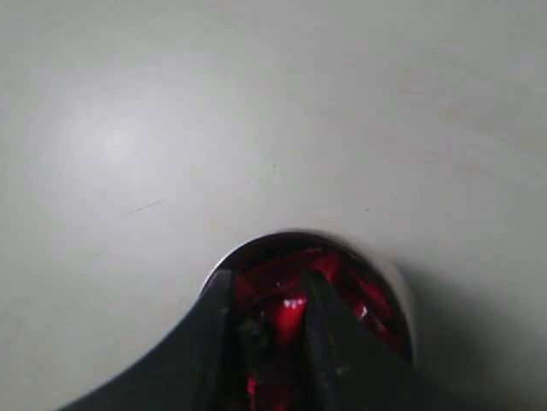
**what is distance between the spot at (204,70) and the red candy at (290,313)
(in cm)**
18.4

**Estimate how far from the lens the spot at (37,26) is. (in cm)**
29.5

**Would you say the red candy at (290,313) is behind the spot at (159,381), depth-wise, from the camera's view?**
yes

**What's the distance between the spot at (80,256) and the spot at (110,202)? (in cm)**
3.5

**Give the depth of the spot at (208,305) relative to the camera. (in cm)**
9.5

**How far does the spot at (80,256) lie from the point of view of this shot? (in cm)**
24.6

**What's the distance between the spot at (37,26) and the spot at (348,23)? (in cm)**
21.9

